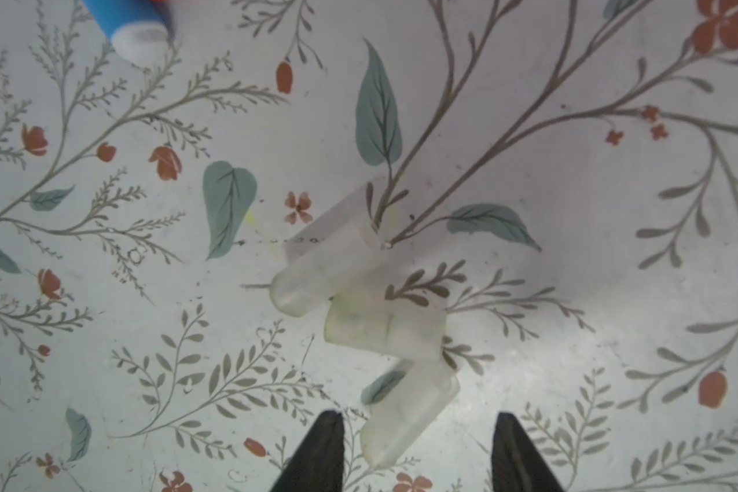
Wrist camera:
Q: How far are the tips of the gripper jaws from the blue pen? (in m)
A: approximately 0.132 m
